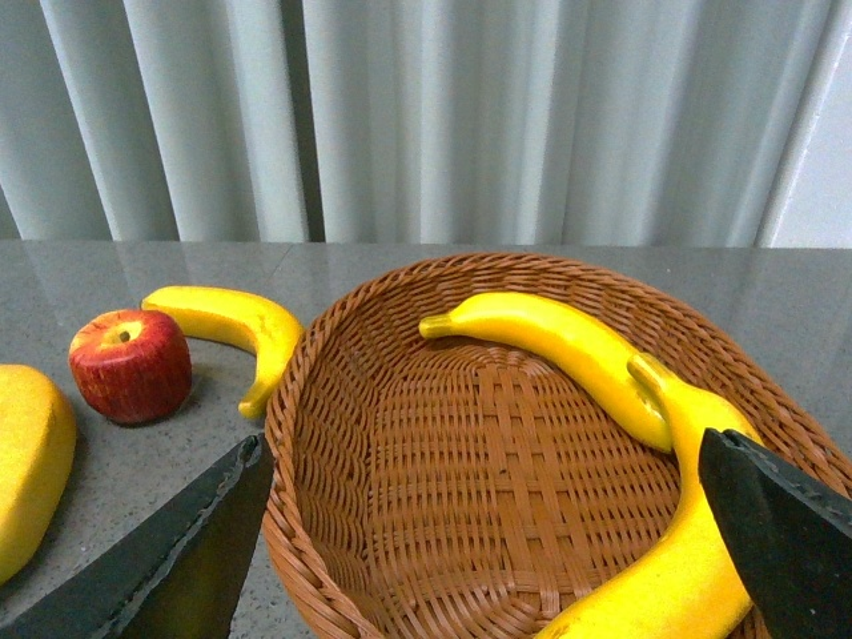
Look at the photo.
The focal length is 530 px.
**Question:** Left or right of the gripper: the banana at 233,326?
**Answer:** left

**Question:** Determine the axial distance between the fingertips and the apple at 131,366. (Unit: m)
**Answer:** about 0.187 m

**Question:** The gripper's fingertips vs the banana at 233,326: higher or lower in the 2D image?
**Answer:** lower

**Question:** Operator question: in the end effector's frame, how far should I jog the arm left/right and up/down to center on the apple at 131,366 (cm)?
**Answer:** left: 18.7 cm, then down: 11.1 cm

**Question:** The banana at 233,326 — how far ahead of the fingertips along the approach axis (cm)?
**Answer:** about 26.9 cm

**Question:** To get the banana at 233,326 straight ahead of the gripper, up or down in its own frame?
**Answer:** down

